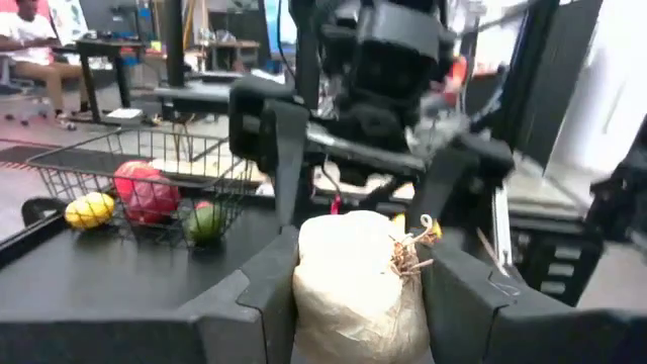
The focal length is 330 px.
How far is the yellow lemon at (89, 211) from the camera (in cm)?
53.4
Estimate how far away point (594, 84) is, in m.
3.51
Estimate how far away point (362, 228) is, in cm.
9.6
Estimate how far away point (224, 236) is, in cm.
54.6
